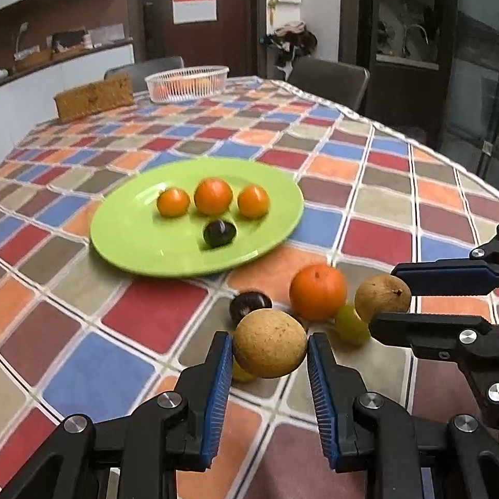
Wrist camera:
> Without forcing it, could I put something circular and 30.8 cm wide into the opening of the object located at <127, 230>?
no
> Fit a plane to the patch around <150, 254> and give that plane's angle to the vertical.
roughly 71°
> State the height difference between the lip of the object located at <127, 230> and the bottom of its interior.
roughly 1.6 cm
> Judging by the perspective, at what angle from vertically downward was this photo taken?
roughly 51°
